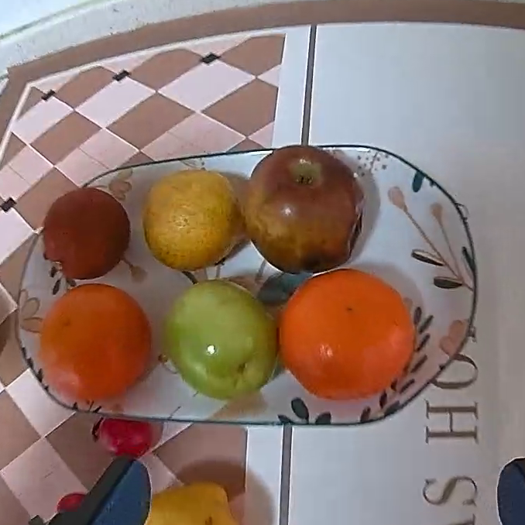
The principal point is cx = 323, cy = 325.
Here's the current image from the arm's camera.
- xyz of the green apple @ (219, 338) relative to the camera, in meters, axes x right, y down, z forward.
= [-0.046, 0.003, 0.212]
